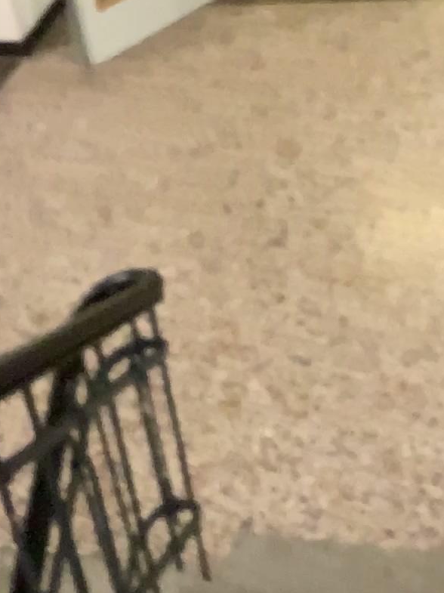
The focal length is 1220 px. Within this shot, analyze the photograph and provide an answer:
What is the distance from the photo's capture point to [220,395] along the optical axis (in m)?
4.06

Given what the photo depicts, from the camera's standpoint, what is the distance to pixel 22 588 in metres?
2.19

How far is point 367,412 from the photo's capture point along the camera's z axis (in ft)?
12.8

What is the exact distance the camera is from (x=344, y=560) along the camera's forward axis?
321 centimetres

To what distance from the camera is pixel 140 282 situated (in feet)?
8.89

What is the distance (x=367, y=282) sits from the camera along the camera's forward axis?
175 inches
